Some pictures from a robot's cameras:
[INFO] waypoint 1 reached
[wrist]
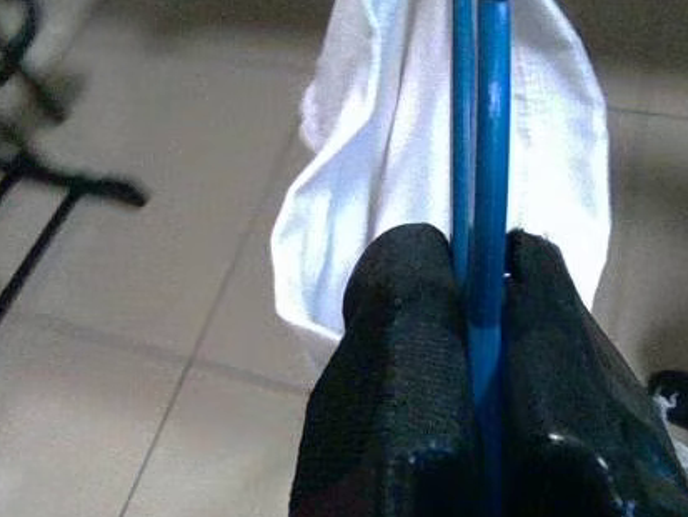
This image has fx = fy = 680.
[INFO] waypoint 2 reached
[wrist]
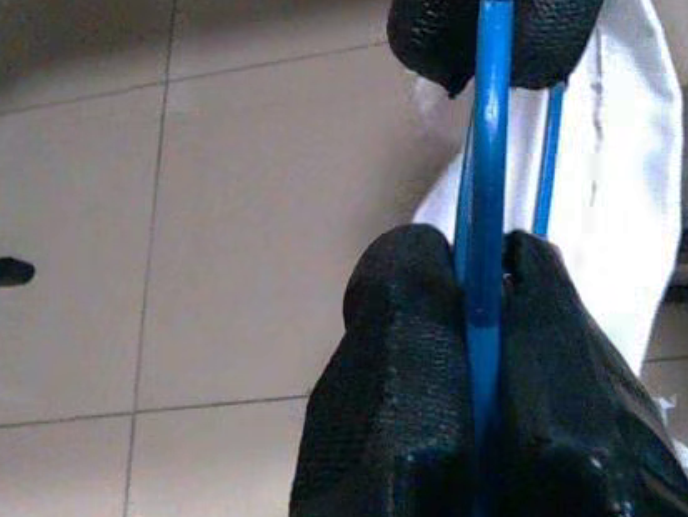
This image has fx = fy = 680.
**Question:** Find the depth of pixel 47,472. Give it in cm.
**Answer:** About 93.2cm.

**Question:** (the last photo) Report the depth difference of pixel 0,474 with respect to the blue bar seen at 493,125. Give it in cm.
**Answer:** About 87.6cm.

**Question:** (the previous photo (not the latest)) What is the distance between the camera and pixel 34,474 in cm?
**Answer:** About 91.6cm.

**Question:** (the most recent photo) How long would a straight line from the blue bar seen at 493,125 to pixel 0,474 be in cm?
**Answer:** About 103.5cm.

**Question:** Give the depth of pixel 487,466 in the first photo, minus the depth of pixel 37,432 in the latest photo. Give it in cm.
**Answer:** -88.5cm.

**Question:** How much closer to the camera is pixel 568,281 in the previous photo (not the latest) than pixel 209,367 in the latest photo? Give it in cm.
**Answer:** 85.4cm.

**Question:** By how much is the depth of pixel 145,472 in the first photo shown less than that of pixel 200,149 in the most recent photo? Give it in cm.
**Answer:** 15.3cm.

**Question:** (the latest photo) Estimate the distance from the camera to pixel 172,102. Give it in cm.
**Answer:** About 108.4cm.

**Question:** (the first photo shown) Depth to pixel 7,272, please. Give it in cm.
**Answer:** About 105.1cm.

